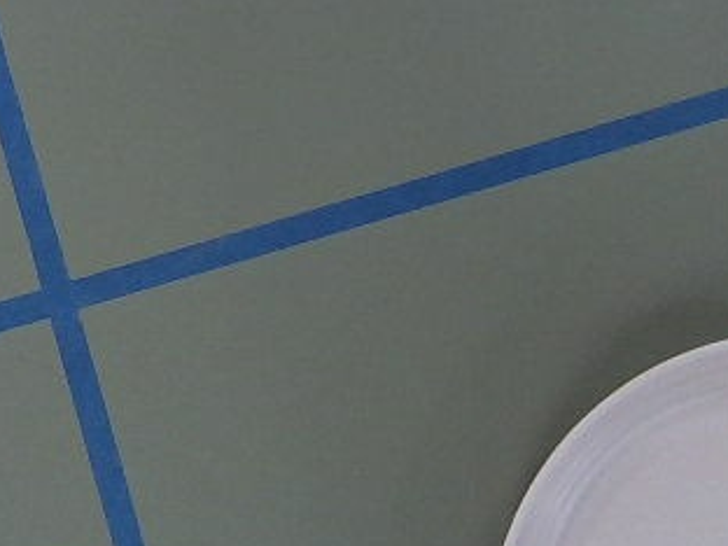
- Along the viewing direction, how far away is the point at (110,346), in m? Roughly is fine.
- ~0.37 meters
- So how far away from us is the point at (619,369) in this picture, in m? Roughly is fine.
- ~0.38 meters
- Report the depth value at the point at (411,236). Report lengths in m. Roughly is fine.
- ~0.37 meters
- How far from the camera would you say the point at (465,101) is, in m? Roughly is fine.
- ~0.37 meters
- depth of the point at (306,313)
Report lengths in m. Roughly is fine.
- ~0.37 meters
